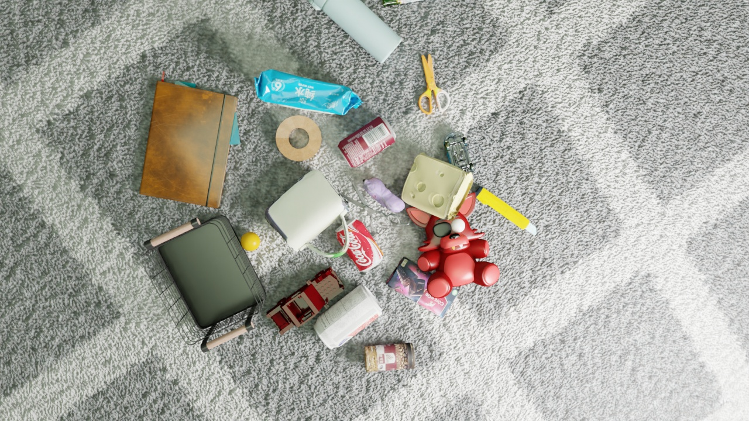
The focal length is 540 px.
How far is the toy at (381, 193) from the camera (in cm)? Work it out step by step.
Edge pixels: (365, 179), (400, 211)
Actual span: about 10.0 cm
Apparent span = sqrt((400 - 365)^2 + (211 - 179)^2) = 47 px
Depth = focal length * actual span / apparent span = 540 * 10.0 / 47 = 114.9 cm
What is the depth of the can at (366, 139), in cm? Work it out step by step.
Edge pixels: (344, 157), (390, 126)
Actual span: about 11.4 cm
Apparent span = sqrt((390 - 344)^2 + (157 - 126)^2) = 55 px
Depth = focal length * actual span / apparent span = 540 * 11.4 / 55 = 111.9 cm
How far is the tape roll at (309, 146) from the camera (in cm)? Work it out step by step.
Edge pixels: (275, 138), (322, 138)
Actual span: about 9.7 cm
Apparent span = 322 - 275 = 47 px
Depth = focal length * actual span / apparent span = 540 * 9.7 / 47 = 111.4 cm
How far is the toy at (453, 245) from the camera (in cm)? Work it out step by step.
Edge pixels: (468, 194), (489, 286)
Actual span: about 19.9 cm
Apparent span = sqrt((489 - 468)^2 + (286 - 194)^2) = 94 px
Depth = focal length * actual span / apparent span = 540 * 19.9 / 94 = 114.3 cm
